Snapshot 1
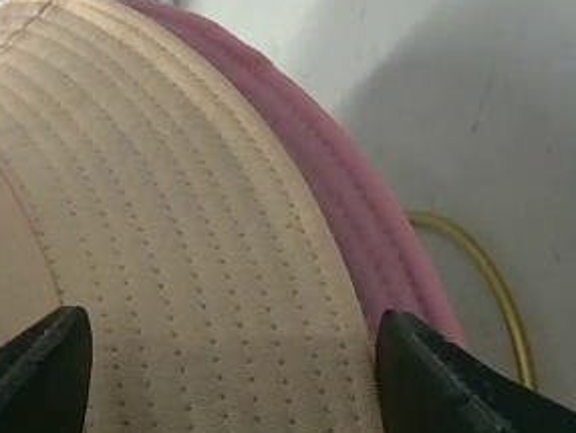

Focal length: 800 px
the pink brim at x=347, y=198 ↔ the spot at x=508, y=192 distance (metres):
0.10
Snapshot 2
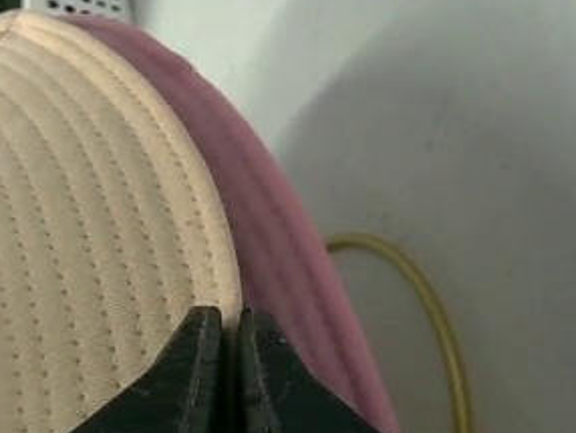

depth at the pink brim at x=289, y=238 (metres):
0.18
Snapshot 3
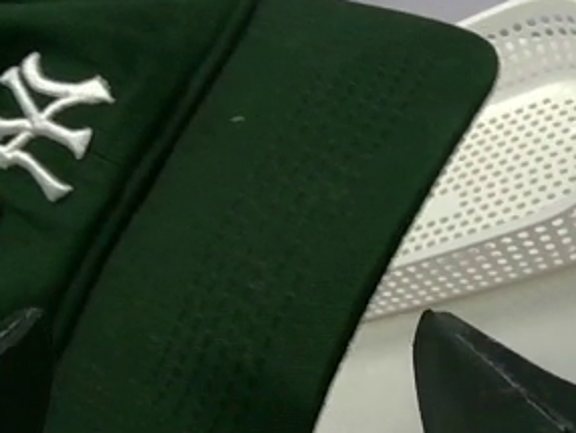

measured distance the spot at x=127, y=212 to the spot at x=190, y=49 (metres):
0.04
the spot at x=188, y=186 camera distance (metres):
0.19
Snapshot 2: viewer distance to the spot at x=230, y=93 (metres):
0.43
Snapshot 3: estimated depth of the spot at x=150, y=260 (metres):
0.18
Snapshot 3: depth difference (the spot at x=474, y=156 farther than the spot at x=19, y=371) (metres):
0.58
